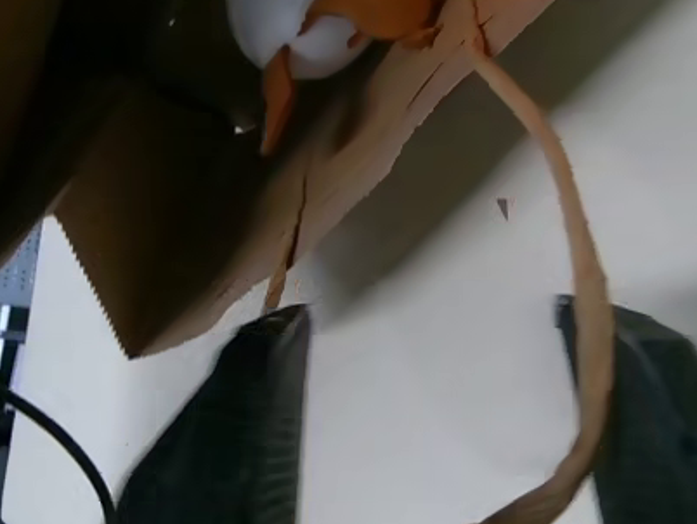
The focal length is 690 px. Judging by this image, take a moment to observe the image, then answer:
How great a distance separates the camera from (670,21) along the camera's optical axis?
142 millimetres

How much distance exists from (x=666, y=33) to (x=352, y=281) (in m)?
0.120

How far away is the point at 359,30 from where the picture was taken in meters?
0.178

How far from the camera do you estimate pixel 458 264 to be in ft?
0.605

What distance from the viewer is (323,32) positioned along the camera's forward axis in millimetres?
184

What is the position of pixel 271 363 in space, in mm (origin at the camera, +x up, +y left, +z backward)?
(-12, 9, -82)

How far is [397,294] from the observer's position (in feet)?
0.666

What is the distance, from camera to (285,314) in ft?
0.320

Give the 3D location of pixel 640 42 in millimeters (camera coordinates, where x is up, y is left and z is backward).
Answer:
(48, -64, -147)

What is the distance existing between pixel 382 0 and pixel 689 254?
9.4 cm

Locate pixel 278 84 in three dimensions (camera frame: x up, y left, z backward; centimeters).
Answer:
(5.0, 2.0, -19.3)

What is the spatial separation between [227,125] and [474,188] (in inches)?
3.90

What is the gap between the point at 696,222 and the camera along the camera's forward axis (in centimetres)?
13.2

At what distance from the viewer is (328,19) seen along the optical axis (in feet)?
0.593

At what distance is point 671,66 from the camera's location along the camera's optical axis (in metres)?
0.141
